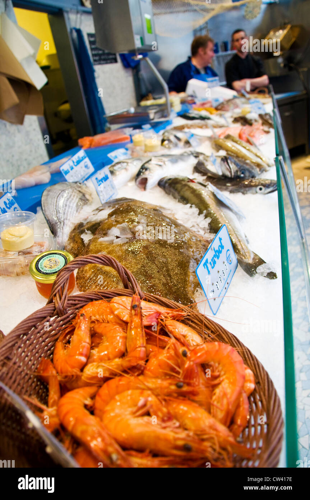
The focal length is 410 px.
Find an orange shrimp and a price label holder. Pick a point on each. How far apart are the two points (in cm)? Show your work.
Orange shrimp: at (146, 429), depth ≈ 34.6 cm
Price label holder: at (217, 269), depth ≈ 53.0 cm
Offset across the image ≈ 15.4 cm
Depth offset = 53.0 − 34.6 = 18.4 cm
Total distance = √(offset across the image² + depth offset²) = √(15.4² + 18.4²) = 24.0 cm
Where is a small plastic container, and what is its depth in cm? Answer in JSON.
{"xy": [50, 270], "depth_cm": 56.9}
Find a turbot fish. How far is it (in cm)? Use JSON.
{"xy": [139, 250], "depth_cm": 61.1}
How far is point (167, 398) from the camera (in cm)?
37.8
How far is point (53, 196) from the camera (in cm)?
78.5
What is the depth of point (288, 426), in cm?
34.8
